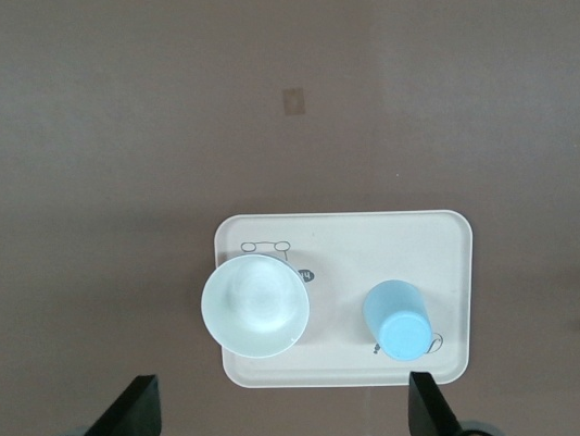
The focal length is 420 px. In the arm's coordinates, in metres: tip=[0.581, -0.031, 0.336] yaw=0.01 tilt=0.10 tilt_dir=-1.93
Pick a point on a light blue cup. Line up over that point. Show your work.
Light blue cup: at (394, 314)
Where the gripper would land: (314, 223)
Error right in the picture ≈ 0.084 m
Error up in the picture ≈ -0.082 m
Picture right, in the arm's axes = (cos(yaw), sin(yaw)) = (cos(0.01), sin(0.01)) = (1.000, 0.010)
Picture up, in the arm's axes = (-sin(yaw), cos(yaw)) = (-0.010, 1.000)
Move = error right × picture right + error up × picture up = 0.084 × (1.000, 0.010) + (-0.082) × (-0.010, 1.000) = (0.085, -0.081) m
New position = tip + move = (0.581, -0.031) + (0.085, -0.081) = (0.666, -0.112) m
Distance to move = √(0.085² + (-0.081)²) = 0.117 m
Lined up to begin with (within 0.02 m)? 0.117 ≥ 0.02, so no
